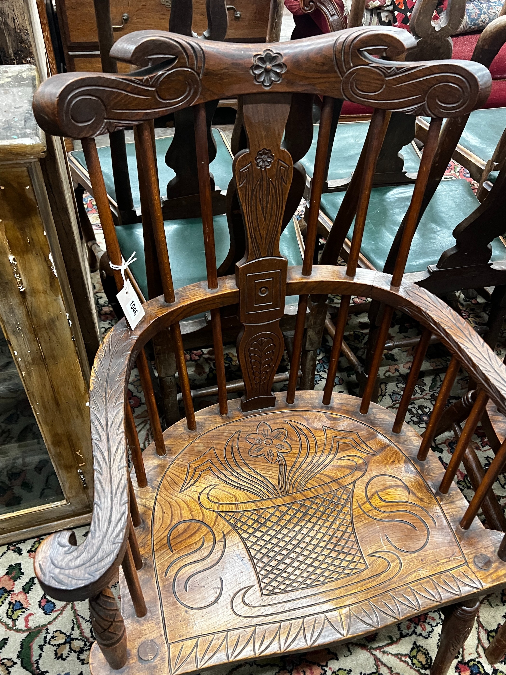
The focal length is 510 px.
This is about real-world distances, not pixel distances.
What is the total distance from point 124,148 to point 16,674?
1294 millimetres

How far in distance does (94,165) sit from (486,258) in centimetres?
108

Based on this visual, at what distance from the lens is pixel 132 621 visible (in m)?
0.81

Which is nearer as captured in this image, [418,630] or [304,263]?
[304,263]

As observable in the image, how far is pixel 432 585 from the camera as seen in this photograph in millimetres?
862

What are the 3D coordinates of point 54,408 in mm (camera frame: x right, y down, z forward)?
(-445, 160, 1150)

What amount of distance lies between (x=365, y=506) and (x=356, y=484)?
48mm

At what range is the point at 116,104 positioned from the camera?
677 millimetres

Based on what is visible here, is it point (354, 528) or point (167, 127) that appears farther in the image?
point (167, 127)

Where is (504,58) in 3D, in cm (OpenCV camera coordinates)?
(168, -187, 345)

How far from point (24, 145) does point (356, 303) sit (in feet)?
4.81

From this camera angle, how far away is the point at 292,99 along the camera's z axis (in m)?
0.89

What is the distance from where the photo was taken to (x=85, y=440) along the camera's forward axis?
4.03 feet

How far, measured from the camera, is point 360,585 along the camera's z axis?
860 mm

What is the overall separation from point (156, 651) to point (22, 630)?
2.26 feet

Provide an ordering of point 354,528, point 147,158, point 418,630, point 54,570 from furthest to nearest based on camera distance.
point 418,630, point 354,528, point 147,158, point 54,570

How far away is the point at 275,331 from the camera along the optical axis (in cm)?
103

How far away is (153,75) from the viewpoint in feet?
2.26

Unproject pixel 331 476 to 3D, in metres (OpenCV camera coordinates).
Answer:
(0.16, 0.28, 1.02)

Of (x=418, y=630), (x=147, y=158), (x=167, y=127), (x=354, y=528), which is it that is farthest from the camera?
(x=167, y=127)

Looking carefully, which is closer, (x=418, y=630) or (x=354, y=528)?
(x=354, y=528)

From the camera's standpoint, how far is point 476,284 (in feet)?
4.74

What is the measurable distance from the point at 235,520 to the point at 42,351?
515 millimetres
